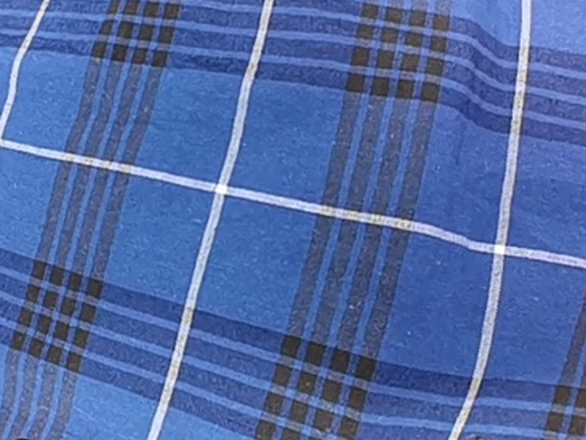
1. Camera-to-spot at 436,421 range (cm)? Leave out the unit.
17.6
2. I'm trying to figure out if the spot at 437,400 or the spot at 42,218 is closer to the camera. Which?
spot at 437,400
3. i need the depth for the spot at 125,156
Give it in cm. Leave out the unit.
20.5
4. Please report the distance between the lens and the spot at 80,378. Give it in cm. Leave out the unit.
19.5
